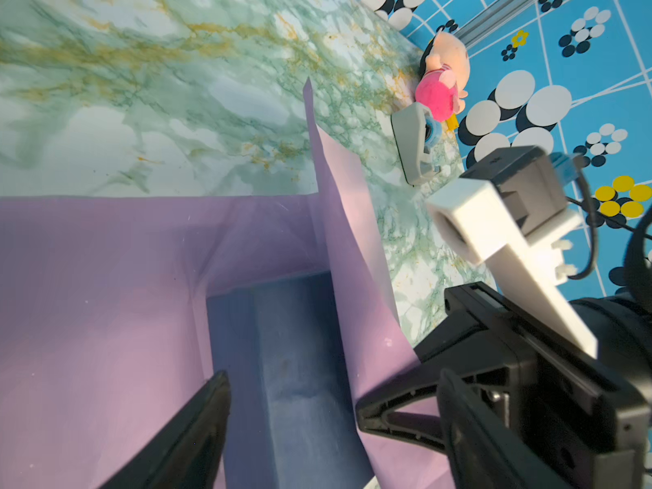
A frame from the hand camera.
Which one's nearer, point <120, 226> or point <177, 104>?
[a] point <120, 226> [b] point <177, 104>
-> [a] point <120, 226>
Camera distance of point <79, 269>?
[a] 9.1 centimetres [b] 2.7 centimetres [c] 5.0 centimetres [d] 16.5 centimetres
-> [d] 16.5 centimetres
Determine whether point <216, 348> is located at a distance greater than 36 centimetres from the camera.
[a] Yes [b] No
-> [b] No
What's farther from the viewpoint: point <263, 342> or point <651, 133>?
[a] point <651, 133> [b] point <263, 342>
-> [a] point <651, 133>
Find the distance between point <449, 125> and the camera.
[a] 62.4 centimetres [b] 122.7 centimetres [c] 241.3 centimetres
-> [a] 62.4 centimetres
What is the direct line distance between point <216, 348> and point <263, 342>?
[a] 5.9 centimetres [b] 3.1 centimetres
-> [a] 5.9 centimetres
